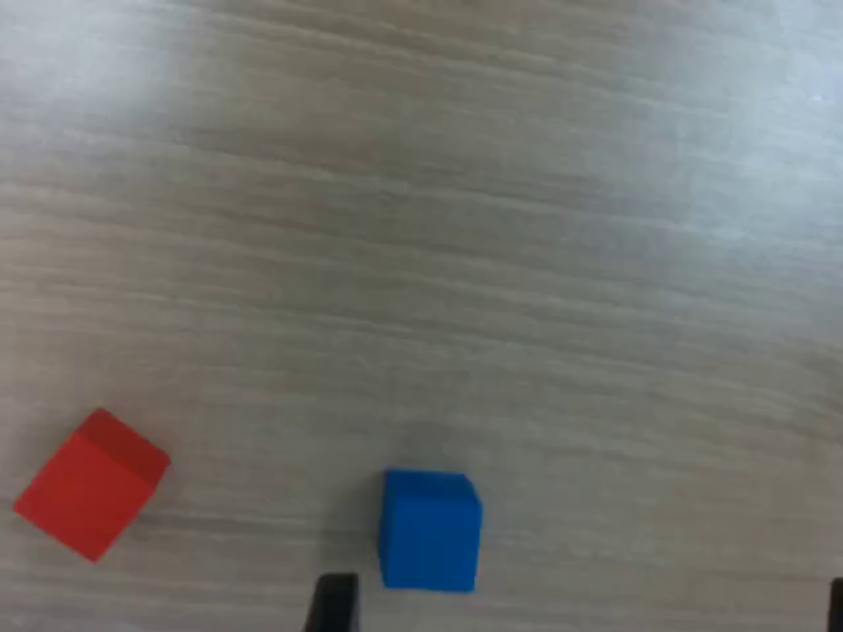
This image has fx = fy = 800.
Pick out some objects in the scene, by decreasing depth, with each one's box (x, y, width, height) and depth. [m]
1. blue cube: [379, 469, 104, 123]; 0.220 m
2. red cube: [14, 409, 156, 152]; 0.205 m

